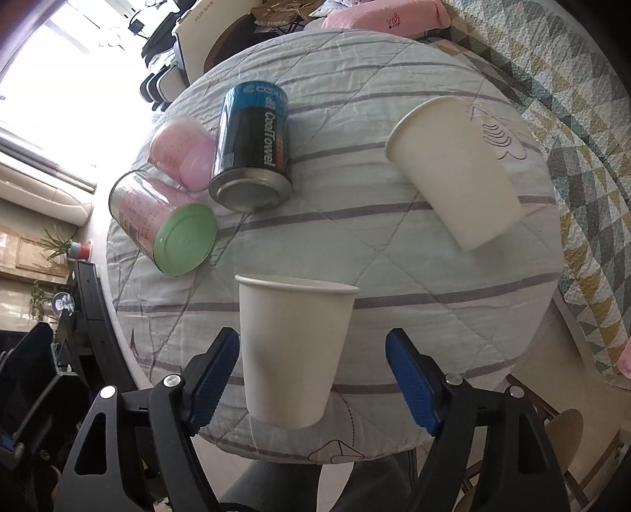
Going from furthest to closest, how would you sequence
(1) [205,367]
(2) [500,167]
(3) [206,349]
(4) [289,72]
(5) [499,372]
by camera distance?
(4) [289,72], (3) [206,349], (5) [499,372], (2) [500,167], (1) [205,367]

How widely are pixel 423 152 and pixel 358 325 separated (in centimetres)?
12.3

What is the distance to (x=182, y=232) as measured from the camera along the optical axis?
0.168 metres

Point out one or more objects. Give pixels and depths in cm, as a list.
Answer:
- white paper cup (294, 349): 11.7 cm
- blue can (252, 148): 15.0 cm
- green-lidded jar (162, 221): 15.2 cm
- round table (394, 276): 16.4 cm
- pink container (183, 158): 17.9 cm

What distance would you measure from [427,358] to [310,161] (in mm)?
178

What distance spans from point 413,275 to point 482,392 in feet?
0.339

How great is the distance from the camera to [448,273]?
0.499ft

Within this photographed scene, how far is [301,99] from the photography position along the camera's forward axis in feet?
0.706

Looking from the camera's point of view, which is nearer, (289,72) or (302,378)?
(302,378)

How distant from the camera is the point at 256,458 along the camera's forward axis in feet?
0.560

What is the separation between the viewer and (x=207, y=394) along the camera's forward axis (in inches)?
3.05

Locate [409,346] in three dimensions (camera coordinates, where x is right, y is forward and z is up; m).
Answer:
(0.043, 0.097, -0.033)

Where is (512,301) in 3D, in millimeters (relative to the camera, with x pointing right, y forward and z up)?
(151, 135, -23)

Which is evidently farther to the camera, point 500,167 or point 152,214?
point 152,214

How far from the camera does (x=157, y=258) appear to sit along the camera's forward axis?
15.9 cm

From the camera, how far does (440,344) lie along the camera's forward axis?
0.481ft

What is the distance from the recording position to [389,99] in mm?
188
